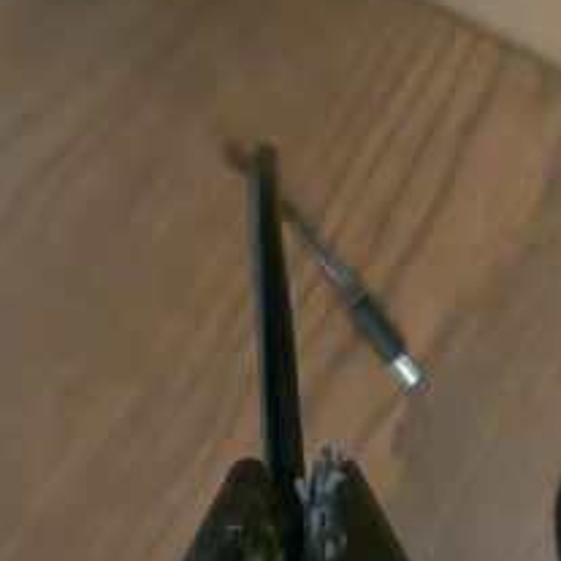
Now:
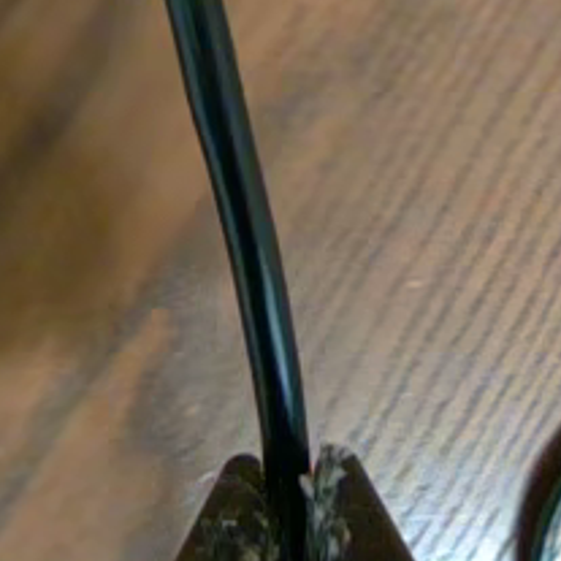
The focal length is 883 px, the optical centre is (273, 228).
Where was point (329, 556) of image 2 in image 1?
on the gripper
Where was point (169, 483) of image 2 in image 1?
[408, 469]
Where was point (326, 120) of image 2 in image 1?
[472, 328]
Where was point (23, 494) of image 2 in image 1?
hidden
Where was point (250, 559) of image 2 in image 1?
on the gripper
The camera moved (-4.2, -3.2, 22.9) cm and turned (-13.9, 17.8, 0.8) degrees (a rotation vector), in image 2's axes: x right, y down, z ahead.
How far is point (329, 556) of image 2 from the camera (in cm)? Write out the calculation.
In image 1: it moves with the camera, so can't triangulate
Depth by eye ≈ 7.6 cm
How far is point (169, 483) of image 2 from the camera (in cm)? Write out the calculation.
In image 1: (408, 469)
Lens distortion: small
With the camera's turn undone = (408, 469) rotated by (13.9, -17.8, -0.8) degrees = (132, 248)
Disparity in y = 248 - 483 = -235 px
Pixels from centre = 248 - 228 = 20 px
Depth = (focal length * move down - pixels from centre * move ahead) / disparity = (883 * (-3.2) - 20 * 22.9) / (-235) = (-2825.6 - 458) / (-235) = -3283.6 / (-235) = 14.0 cm
